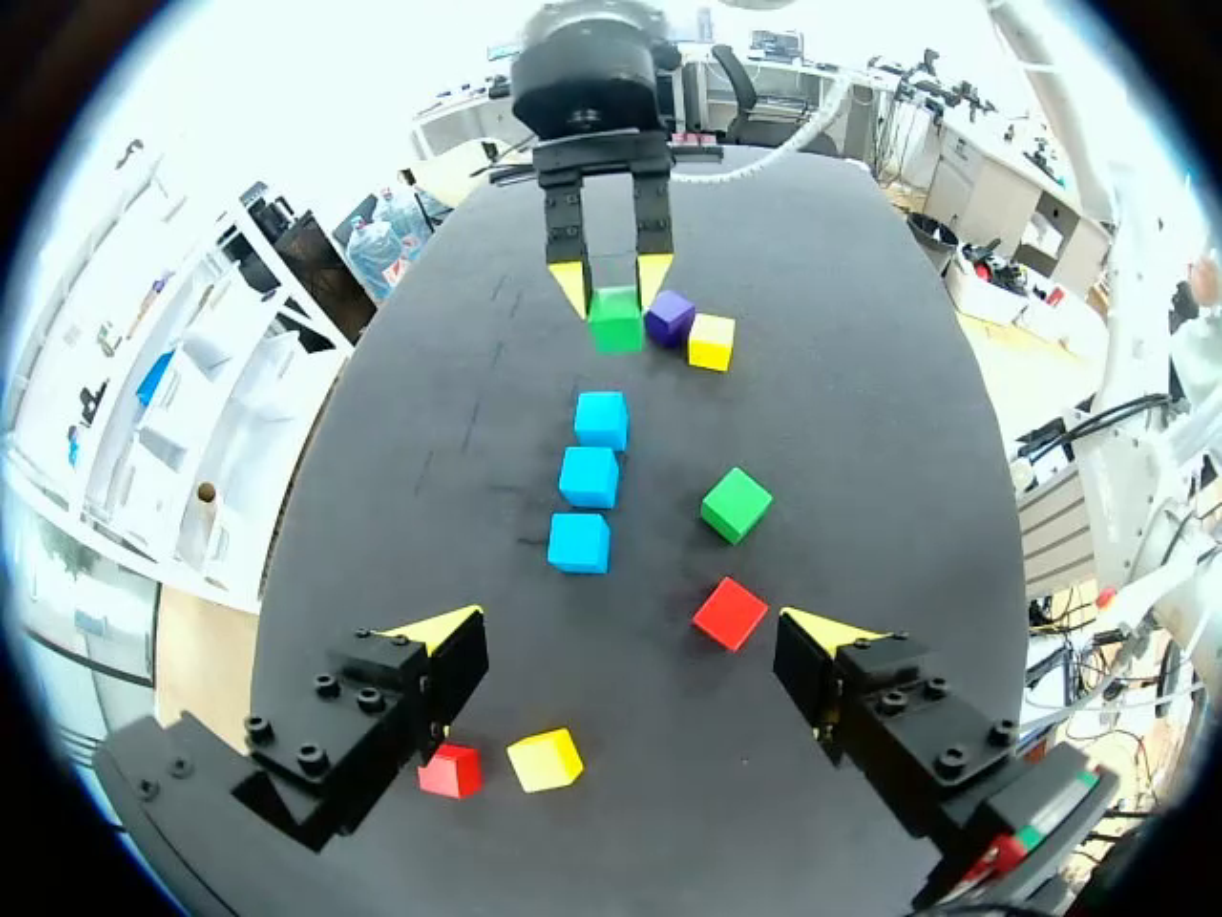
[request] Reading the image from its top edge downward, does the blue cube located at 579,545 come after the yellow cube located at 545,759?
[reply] No
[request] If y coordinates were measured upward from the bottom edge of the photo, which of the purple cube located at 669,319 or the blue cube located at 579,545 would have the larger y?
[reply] The purple cube
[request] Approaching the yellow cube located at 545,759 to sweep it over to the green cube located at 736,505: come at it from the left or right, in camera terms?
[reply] Left
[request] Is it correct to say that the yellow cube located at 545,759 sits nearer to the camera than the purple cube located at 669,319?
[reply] Yes
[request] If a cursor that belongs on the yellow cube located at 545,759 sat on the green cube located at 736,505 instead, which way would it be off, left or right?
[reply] Right
